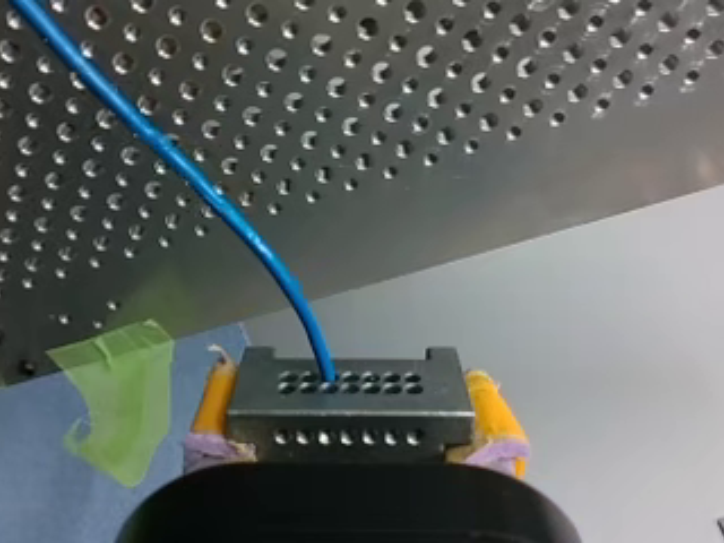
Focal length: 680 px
pixel [433, 148] further from lens than pixel [589, 399]
Write 1 for yes and 0 for no.
0
pixel [478, 202] further from lens than pixel [26, 98]
Write 1 for yes and 0 for no.
1
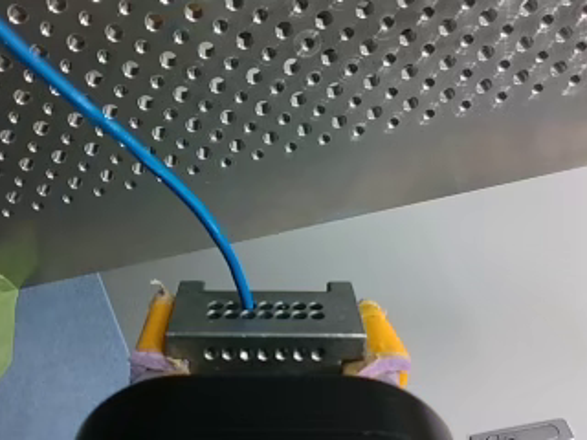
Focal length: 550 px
pixel [520, 360] further from lens than the dark grey connector located at [263, 347]
Write 1 for yes and 0 for no.
1
pixel [28, 351] further from lens than pixel [474, 94]
Write 1 for yes and 0 for no.
1
